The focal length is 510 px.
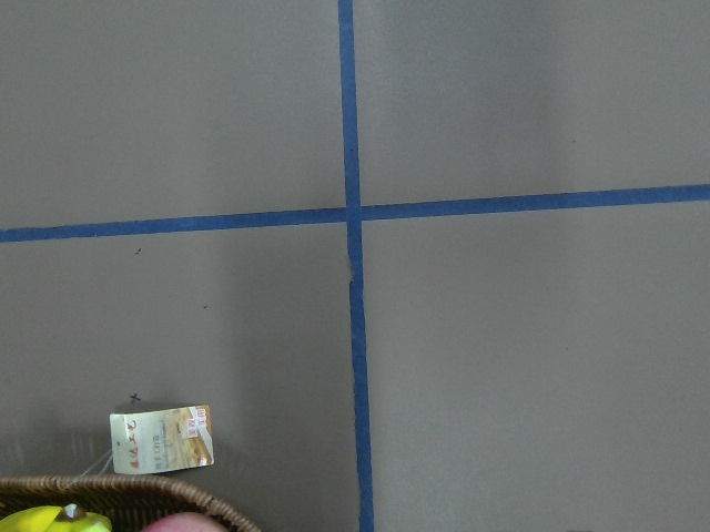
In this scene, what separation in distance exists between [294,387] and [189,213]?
0.146 m

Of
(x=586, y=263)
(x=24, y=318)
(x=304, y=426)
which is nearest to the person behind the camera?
(x=586, y=263)

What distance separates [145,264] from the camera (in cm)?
37.5

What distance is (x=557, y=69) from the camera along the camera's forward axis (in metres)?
0.339

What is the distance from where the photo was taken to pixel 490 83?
0.344m

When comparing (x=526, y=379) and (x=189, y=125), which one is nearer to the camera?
(x=526, y=379)

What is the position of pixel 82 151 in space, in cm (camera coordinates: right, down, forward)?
(-20.4, -8.5, 38.3)

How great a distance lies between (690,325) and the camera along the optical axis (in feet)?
1.069

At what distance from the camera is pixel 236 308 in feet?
1.198

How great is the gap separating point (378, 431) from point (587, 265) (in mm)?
178

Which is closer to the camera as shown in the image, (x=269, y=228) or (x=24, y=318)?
(x=269, y=228)

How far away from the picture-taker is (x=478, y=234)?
344mm

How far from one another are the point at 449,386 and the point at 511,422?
0.153ft

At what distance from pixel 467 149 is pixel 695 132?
0.143 m

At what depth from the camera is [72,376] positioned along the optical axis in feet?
1.250

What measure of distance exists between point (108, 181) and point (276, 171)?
12.9 cm

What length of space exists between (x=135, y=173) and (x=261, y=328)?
148 mm

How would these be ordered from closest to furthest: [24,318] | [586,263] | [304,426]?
1. [586,263]
2. [304,426]
3. [24,318]

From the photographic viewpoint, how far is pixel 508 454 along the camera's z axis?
0.340 m

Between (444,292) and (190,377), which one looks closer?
(444,292)

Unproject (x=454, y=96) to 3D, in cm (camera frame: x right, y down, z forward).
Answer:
(6.6, -11.3, 34.7)

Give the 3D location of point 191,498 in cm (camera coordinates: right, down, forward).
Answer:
(-10.3, 14.6, 32.0)

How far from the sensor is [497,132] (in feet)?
1.126
